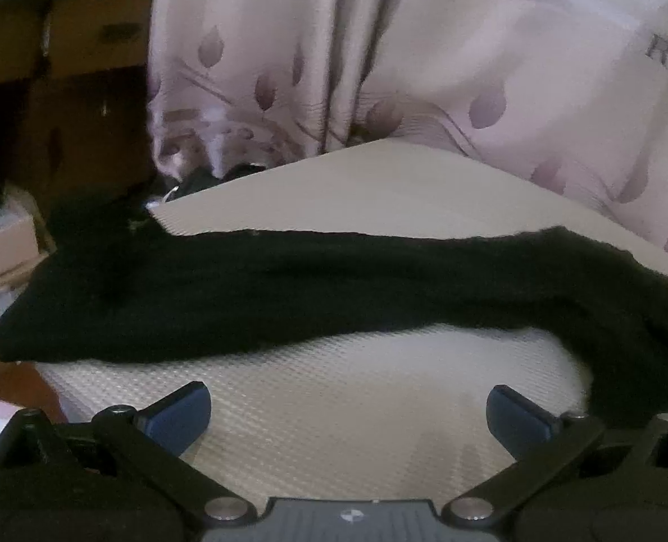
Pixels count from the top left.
- What's the camera depth reading for pixel (237, 229) (inches)?
- approximately 11.0 inches
- Let me know the depth of pixel (23, 438). Measure in inches.
- approximately 2.8 inches
- Do you see a black knitted garment anywhere?
- yes
